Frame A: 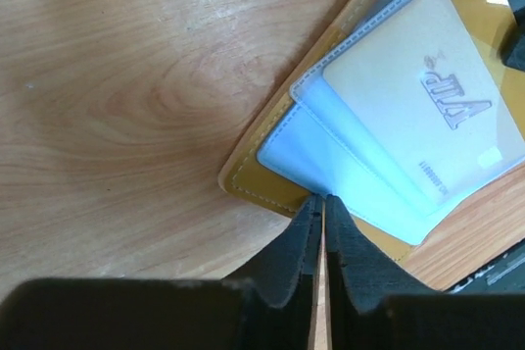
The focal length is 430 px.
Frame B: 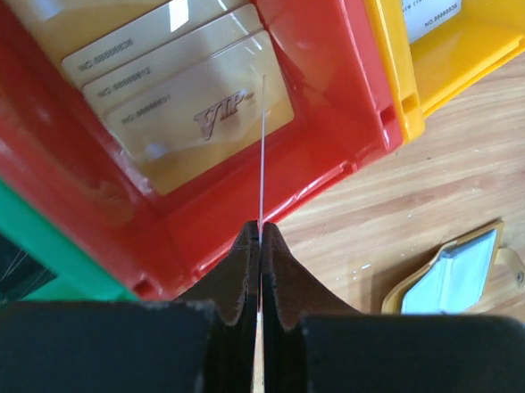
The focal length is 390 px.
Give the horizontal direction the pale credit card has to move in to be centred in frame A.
left
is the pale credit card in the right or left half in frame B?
left
